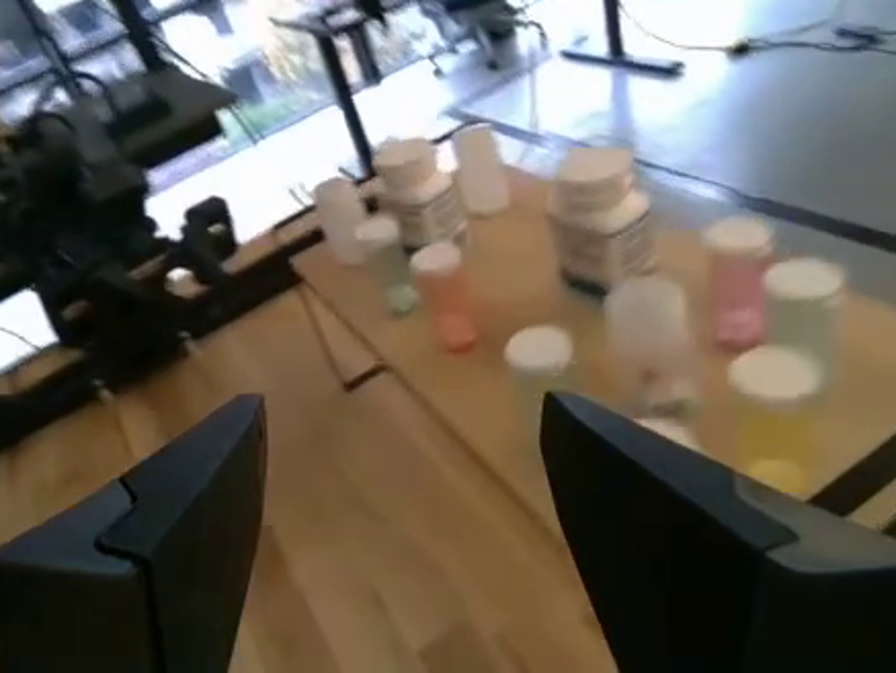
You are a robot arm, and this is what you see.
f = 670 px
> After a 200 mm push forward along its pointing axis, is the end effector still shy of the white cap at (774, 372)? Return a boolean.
false
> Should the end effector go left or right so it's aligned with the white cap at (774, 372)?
Looks like right.
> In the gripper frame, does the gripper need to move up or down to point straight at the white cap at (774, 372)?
Move down.
